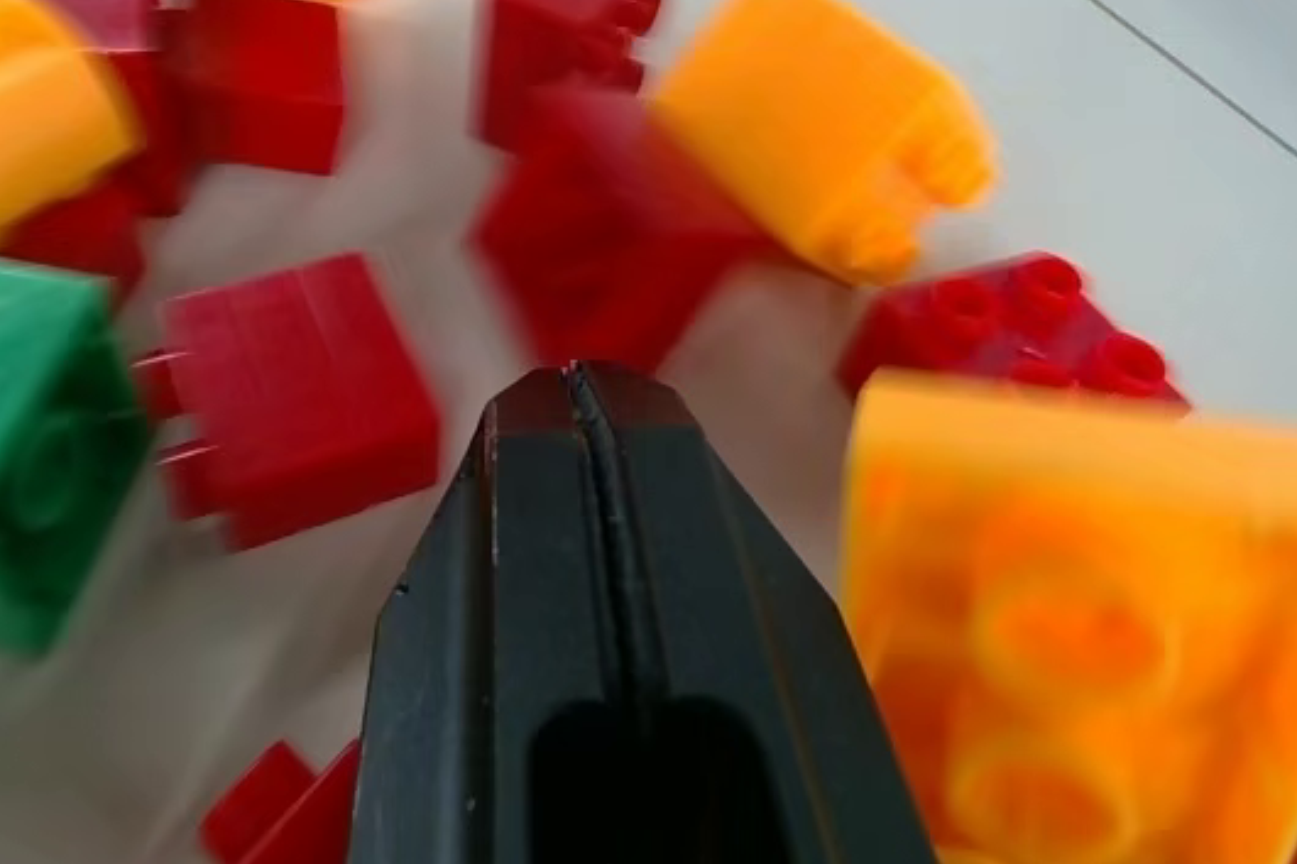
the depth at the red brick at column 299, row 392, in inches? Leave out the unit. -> 4.5
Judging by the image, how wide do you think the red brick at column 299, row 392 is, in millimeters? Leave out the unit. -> 27
